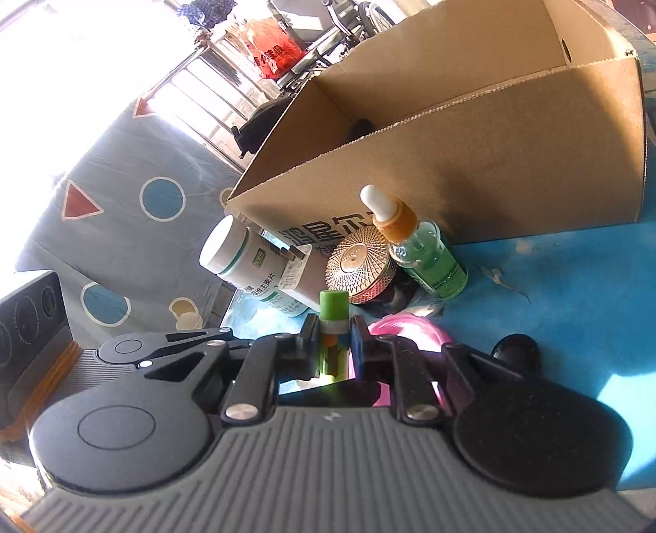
Give me the width of the small bottle at (x=417, y=245), please. I need it in millimetres. A rough figure will do.
Best guess: 31mm.
how far the box at (x=506, y=115) from the small bottle at (x=417, y=245)
I need it in millimetres. A rough figure will do.
About 84mm apart.
depth of the small bottle at (x=417, y=245)
I need it in millimetres. A rough figure will do.
Maybe 164mm.
Can you tell how far the box is from the camera? I need it in millimetres. A rough figure will do.
108mm or so.
